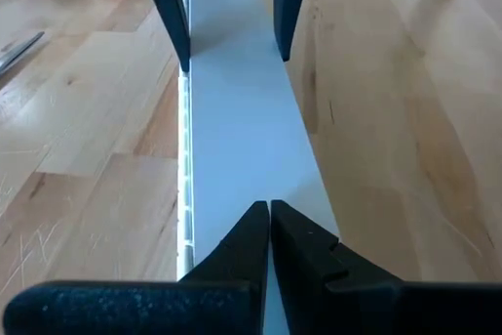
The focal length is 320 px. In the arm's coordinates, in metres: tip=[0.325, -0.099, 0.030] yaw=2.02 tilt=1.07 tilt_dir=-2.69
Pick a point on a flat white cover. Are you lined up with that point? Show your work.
Flat white cover: at (235, 110)
Where the gripper would land if lowered straight down: (260, 273)
Offset right in the picture ≈ -0.011 m
Offset up in the picture ≈ 0.049 m
Picture right, in the arm's axes = (cos(yaw), sin(yaw)) = (cos(2.02), sin(2.02)) = (-0.434, 0.901)
Picture up, in the arm's axes = (-sin(yaw), cos(yaw)) = (-0.901, -0.434)
Move = offset right · picture right + offset up · picture up = -0.011 · (-0.434, 0.901) + 0.049 · (-0.901, -0.434) = (-0.039, -0.031) m
New position = tip + move = (0.325, -0.099) + (-0.039, -0.031) = (0.286, -0.130) m
Length of the move = √((-0.039)² + (-0.031)²) = 0.050 m
Lined up (within 0.02 m)? 0.050 ≥ 0.02, so no
